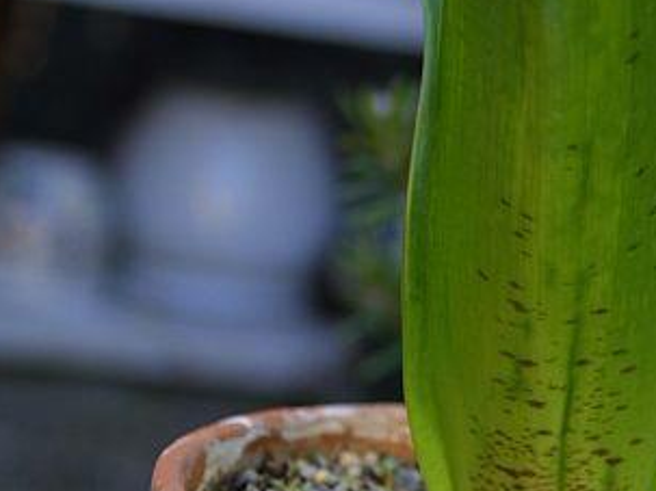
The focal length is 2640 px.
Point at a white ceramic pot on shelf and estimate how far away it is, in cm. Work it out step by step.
Pixel: (226, 206)
Edge pixels: (217, 89), (234, 368)
Apparent span = sqrt((234 - 217)^2 + (368 - 89)^2) = 280 px
Actual span: about 15.4 cm
Distance from the camera = focal length * actual span / apparent span = 2640 * 15.4 / 280 = 145.2 cm
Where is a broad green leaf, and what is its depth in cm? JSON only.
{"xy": [557, 1], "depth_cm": 36.7}
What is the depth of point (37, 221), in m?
1.433
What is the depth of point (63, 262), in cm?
144.7
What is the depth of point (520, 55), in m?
0.375
